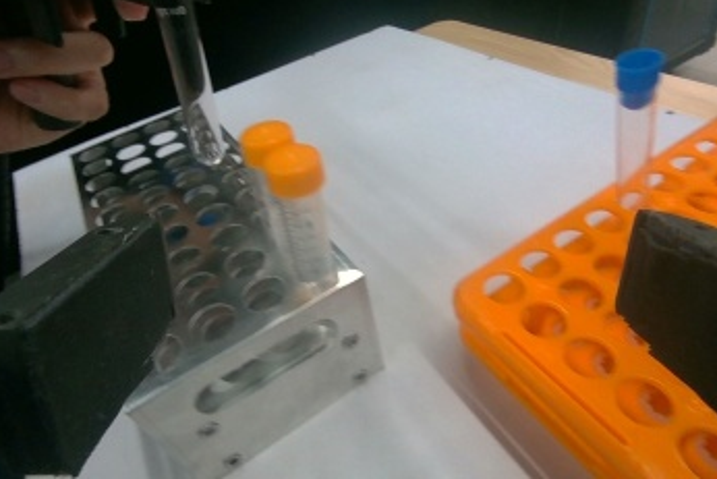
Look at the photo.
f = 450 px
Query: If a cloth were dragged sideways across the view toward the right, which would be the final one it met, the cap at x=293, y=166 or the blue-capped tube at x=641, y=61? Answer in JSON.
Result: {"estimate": "the blue-capped tube"}
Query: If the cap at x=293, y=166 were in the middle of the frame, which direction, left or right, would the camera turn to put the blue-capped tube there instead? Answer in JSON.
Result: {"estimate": "right"}
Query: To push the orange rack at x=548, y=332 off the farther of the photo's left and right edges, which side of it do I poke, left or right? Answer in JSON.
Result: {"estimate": "right"}
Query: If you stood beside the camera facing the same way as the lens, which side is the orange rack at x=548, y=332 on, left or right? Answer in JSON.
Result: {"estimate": "right"}
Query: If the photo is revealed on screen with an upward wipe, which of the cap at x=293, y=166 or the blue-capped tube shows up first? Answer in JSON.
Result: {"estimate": "the cap"}
